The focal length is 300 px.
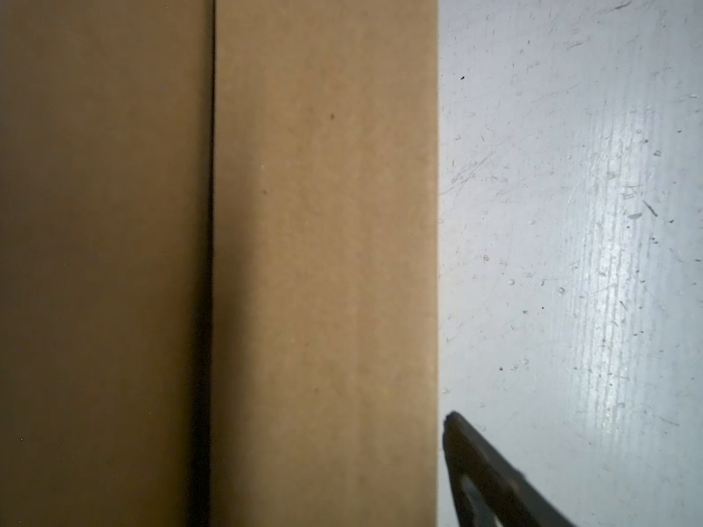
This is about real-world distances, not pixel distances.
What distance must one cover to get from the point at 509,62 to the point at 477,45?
0.025m

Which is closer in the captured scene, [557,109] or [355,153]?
[355,153]

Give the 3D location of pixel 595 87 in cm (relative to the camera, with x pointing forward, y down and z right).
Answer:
(20.5, -10.6, 15.5)

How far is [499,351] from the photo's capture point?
0.215 m

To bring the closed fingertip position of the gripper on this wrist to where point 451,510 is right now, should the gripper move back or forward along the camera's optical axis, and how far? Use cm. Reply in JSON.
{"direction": "forward", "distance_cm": 12.6}

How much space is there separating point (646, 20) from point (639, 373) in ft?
0.670

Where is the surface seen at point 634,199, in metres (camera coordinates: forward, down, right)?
(0.203, -0.037, 0.174)

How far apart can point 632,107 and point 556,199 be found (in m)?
0.066

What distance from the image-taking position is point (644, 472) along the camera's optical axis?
0.204 metres

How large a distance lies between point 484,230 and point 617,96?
10.9 cm

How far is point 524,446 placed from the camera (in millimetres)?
214

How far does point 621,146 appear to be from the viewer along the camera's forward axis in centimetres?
20.3

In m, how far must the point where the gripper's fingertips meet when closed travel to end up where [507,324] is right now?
0.167

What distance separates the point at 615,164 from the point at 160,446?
26.8 centimetres

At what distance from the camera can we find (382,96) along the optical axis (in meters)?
0.070

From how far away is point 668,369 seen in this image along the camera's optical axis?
201mm

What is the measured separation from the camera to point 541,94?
0.210 meters

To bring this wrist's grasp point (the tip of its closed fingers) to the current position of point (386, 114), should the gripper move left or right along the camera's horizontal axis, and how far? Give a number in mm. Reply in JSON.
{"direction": "right", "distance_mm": 18}

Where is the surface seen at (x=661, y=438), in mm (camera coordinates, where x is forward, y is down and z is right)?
(202, 99, 186)

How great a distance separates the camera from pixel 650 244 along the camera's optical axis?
202 millimetres

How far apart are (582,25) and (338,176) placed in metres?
0.241

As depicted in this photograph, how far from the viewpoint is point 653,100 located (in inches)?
7.90

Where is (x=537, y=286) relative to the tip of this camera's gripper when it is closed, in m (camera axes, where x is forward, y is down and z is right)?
(0.117, -0.035, 0.133)

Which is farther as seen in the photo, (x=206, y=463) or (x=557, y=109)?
(x=557, y=109)

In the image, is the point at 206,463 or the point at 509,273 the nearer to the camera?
the point at 206,463
